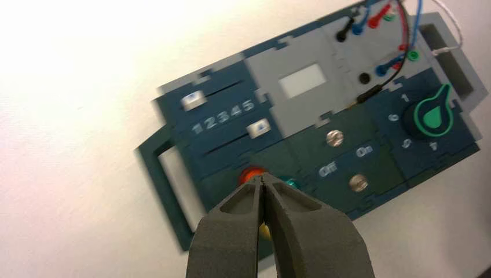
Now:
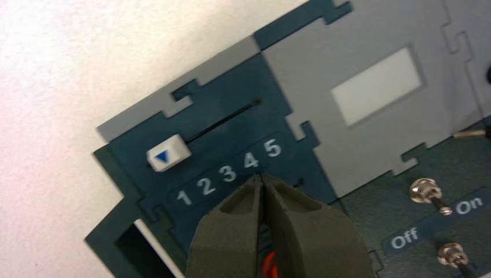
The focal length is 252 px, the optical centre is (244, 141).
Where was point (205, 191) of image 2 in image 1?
[208, 126]
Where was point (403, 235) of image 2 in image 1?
[328, 166]
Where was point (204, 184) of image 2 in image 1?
[208, 122]
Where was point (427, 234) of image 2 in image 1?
[342, 167]
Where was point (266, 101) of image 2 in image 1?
[246, 81]
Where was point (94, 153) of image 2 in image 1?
[154, 99]
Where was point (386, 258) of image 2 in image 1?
[318, 181]
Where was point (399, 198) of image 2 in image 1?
[321, 142]
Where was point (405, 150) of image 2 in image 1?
[321, 114]
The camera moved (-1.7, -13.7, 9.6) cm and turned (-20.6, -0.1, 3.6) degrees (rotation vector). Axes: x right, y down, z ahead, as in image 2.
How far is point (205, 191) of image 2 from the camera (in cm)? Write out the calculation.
In image 1: (208, 126)
Lens distortion: small
Without the rotation = (208, 126) rotated by (20.6, 0.1, -3.6) degrees = (201, 31)
Disparity in y = 31 - 191 = -160 px
Pixels from centre = 31 - 141 = -110 px
Depth = (focal length · move down - pixels from centre · move ahead) / disparity = (252 · (-13.7) - (-110) · 9.6) / (-160) = (-3452.4 - (-1056)) / (-160) = -2396.4 / (-160) = 15.0 cm
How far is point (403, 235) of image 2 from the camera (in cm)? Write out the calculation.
In image 1: (328, 166)
Lens distortion: small
Without the rotation = (328, 166) rotated by (20.6, 0.1, -3.6) degrees = (330, 68)
Disparity in y = 68 - 235 = -167 px
Pixels from centre = 68 - 141 = -73 px
Depth = (focal length · move down - pixels from centre · move ahead) / disparity = (252 · (-13.7) - (-73) · 9.6) / (-167) = (-3452.4 - (-700.8)) / (-167) = -2751.6 / (-167) = 16.5 cm
